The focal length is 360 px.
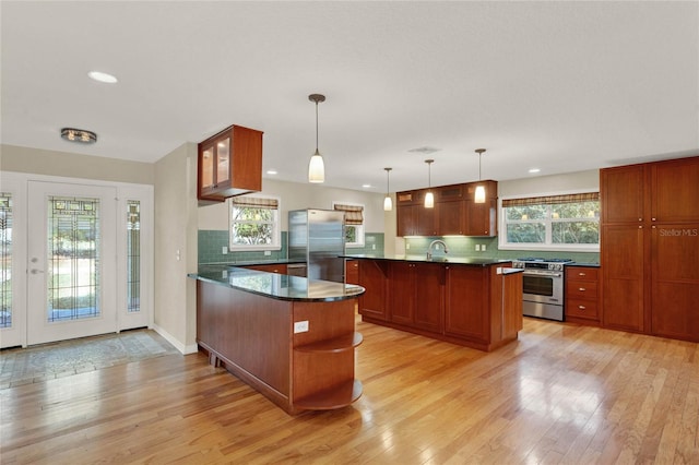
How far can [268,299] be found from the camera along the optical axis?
283 centimetres

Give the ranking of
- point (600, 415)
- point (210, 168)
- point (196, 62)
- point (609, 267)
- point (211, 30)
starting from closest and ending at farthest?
point (211, 30), point (196, 62), point (600, 415), point (210, 168), point (609, 267)

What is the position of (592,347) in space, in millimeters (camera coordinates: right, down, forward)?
(2885, 1368, 4230)

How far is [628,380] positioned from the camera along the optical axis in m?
3.26

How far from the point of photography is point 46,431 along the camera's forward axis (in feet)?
7.82

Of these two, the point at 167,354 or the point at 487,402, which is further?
the point at 167,354

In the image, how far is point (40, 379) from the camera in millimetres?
3234

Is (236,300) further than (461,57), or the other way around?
(236,300)

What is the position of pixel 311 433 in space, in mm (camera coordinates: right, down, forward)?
(-251, 1341, 2371)

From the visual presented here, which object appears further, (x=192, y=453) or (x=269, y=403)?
(x=269, y=403)

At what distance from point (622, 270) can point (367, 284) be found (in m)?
3.60

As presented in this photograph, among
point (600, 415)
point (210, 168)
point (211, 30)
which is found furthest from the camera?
point (210, 168)

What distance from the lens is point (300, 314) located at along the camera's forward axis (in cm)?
264

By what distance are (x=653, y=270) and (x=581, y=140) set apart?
7.58 ft

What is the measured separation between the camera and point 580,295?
17.5ft

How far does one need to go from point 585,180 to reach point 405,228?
347 centimetres

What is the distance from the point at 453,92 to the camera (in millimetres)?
2652

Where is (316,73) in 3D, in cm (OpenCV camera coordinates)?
(-22, -104, 234)

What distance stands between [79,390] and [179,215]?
189 centimetres

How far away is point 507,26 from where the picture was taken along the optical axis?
5.99 feet

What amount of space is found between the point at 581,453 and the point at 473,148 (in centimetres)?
320

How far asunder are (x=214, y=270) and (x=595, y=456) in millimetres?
3962

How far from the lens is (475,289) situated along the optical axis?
4152 millimetres
